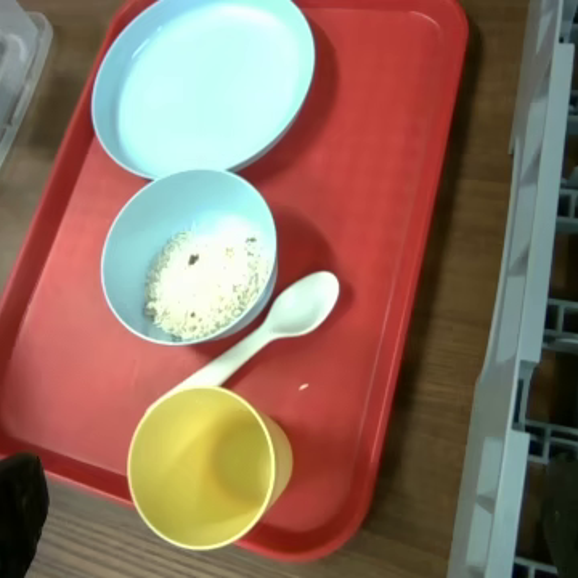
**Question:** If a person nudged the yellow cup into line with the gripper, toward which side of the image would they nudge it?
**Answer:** Right

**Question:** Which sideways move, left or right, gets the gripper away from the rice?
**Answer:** Right

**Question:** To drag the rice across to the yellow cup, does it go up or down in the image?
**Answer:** Down

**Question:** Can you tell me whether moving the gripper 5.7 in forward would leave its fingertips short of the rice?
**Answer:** Yes

